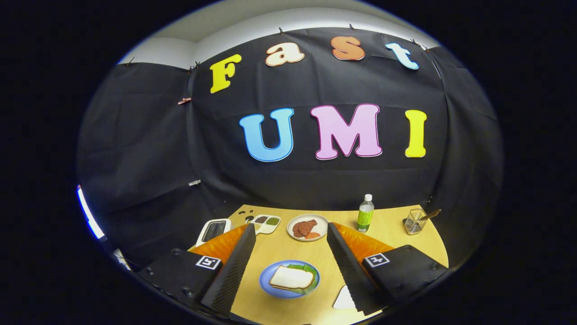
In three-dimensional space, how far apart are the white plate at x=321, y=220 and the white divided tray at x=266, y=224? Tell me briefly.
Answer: Straight-line distance, the white plate at x=321, y=220 to the white divided tray at x=266, y=224: 28.5 cm.
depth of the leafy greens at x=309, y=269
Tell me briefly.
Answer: Measured from the camera, the leafy greens at x=309, y=269 is 38.8 cm away.
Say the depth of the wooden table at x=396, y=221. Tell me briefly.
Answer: In this image, the depth of the wooden table at x=396, y=221 is roughly 55.7 cm.
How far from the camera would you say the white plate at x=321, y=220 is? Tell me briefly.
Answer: From the lens, the white plate at x=321, y=220 is about 69.4 cm away.
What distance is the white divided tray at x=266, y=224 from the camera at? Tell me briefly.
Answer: The white divided tray at x=266, y=224 sits 71.8 cm from the camera.
